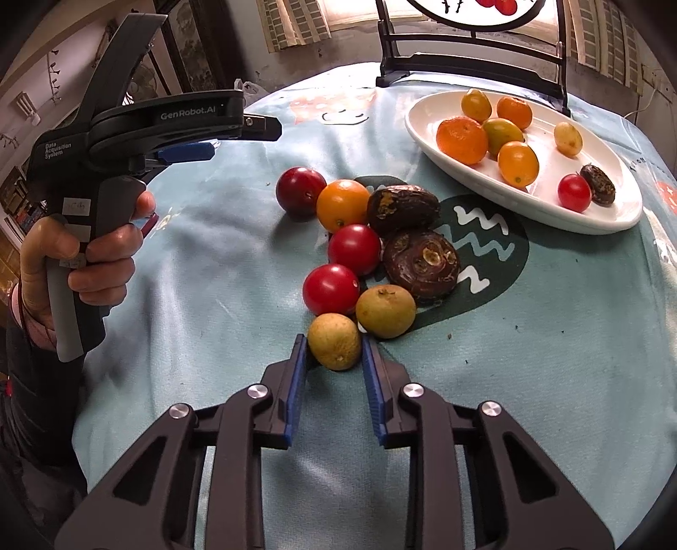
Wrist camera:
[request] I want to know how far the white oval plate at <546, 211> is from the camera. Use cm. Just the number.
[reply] 11.2
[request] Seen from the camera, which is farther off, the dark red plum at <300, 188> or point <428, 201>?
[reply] dark red plum at <300, 188>
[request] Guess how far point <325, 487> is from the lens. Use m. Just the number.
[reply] 0.088
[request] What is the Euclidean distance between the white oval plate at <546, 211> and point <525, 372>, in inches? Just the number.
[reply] 3.6
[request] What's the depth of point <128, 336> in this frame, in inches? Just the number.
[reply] 6.4
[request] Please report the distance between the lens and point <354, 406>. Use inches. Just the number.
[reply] 4.4
